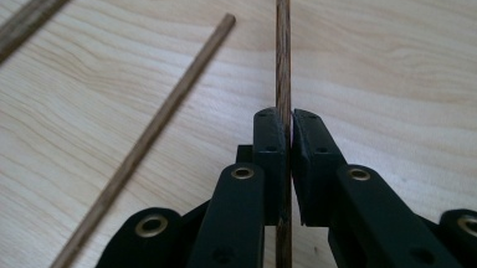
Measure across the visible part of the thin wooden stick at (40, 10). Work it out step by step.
Real span ≈ 1.5 cm
Opposite edges: (31, 0), (48, 18)
Span in the image = sqrt((48 - 31)^2 + (18 - 0)^2) = 25 px
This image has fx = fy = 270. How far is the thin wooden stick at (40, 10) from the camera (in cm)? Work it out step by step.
Depth = focal length * real span / span in the image = 270 * 1.5 / 25 = 16.2 cm
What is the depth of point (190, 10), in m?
0.176
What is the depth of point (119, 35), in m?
0.165
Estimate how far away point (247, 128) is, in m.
0.145
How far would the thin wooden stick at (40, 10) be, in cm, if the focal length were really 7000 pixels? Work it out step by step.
Depth = focal length * real span / span in the image = 7000 * 1.5 / 25 = 420.0 cm
